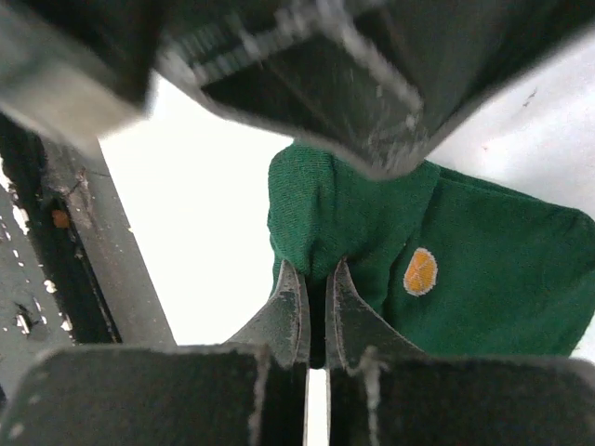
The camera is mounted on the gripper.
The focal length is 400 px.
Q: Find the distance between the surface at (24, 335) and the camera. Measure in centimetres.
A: ~17.9cm
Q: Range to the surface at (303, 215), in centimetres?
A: ~12.4cm
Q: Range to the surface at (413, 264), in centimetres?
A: ~15.1cm
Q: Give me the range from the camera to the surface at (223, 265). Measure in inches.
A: ~6.7in
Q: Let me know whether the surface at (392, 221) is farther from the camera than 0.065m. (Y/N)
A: Y
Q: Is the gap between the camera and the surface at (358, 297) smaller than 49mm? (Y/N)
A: N
